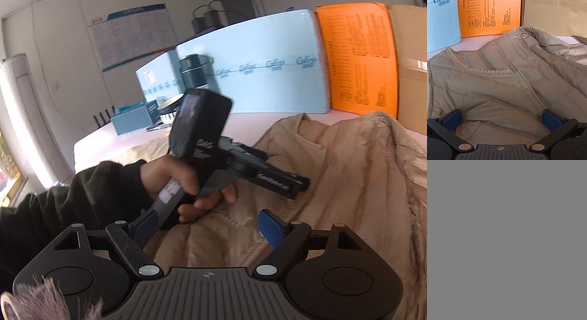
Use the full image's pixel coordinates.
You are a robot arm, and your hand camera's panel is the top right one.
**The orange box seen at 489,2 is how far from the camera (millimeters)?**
It's about 327 mm away.

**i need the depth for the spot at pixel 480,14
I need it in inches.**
13.6 in, roughly.

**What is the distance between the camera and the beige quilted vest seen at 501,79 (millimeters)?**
The depth is 183 mm.

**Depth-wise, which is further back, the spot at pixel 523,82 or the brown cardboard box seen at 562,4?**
The brown cardboard box seen at 562,4 is the farther one.

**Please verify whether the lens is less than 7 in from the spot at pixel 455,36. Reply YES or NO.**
NO

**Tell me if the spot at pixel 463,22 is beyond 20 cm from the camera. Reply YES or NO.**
YES

